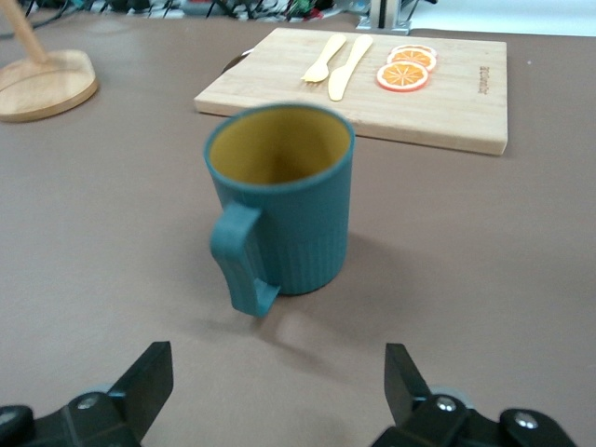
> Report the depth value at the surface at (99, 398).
11.0 cm
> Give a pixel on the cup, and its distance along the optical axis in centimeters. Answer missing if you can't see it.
(284, 209), 17.9 cm
